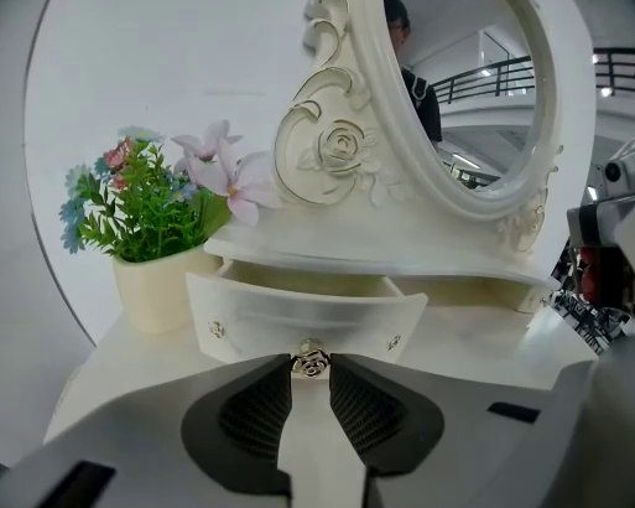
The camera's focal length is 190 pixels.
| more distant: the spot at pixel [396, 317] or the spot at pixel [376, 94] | spot at pixel [376, 94] |
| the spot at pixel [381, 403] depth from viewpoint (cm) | 6 |
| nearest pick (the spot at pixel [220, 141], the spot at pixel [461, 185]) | spot at pixel [220, 141] |
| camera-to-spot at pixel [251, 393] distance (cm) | 6 |
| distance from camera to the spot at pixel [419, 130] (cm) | 21 |
